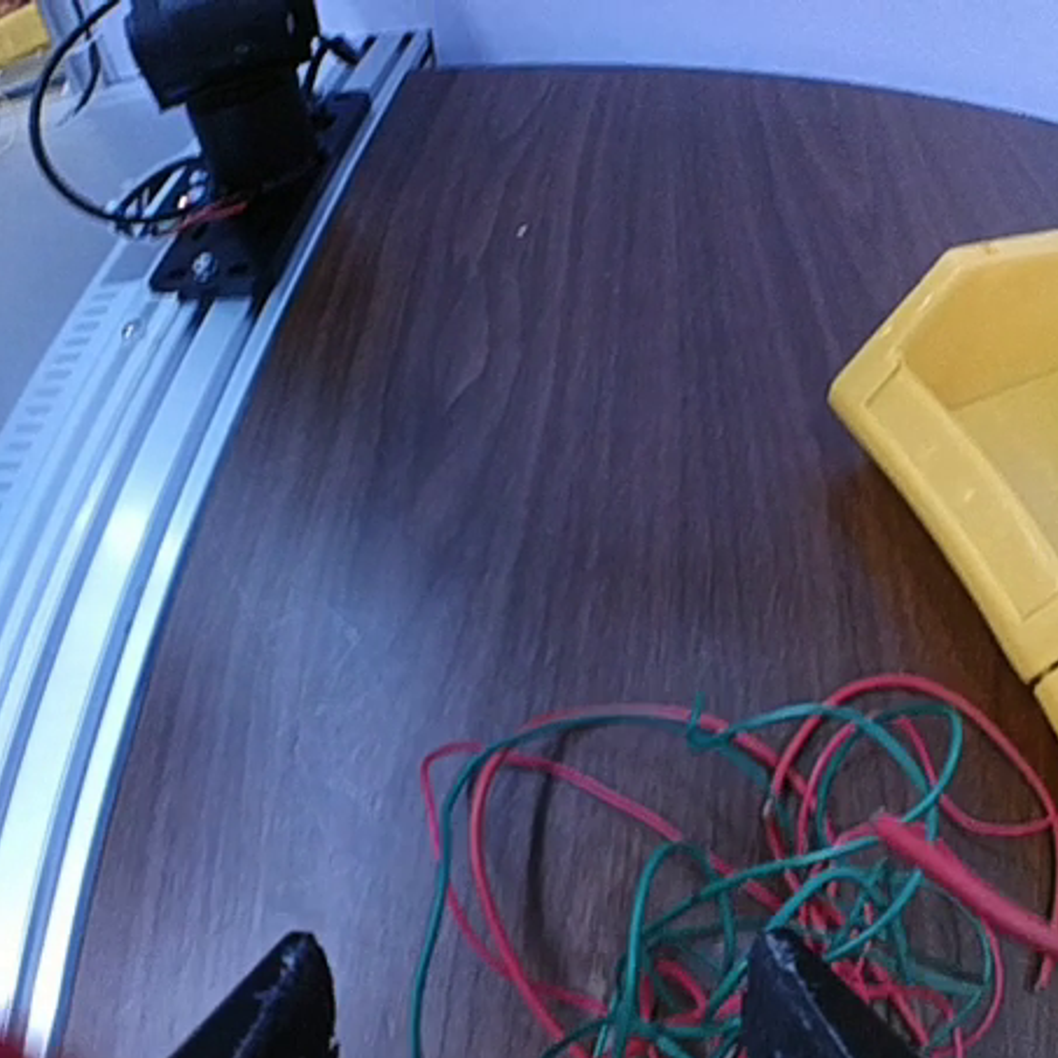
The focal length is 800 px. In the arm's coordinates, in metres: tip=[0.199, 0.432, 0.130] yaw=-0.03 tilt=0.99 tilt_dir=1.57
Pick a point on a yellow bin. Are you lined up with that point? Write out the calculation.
Yellow bin: at (1056, 398)
Going straight down, the gripper lands at: (560, 998)
Offset right in the image ≈ 0.217 m
Offset up in the image ≈ 0.202 m
Image right, in the arm's axes = (cos(yaw), sin(yaw)) = (cos(-0.03), sin(-0.03)) = (1.000, -0.030)
Image up, in the arm's axes = (-sin(yaw), cos(yaw)) = (0.030, 1.000)
Move = offset right × image right + offset up × image up = 0.217 × (1.000, -0.030) + 0.202 × (0.030, 1.000) = (0.223, 0.195) m
Goal = tip + move = (0.199, 0.432) + (0.223, 0.195) = (0.422, 0.627) m
Length of the move = √(0.223² + 0.195²) = 0.296 m
Lined up (within 0.02 m)? 0.296 ≥ 0.02, so no
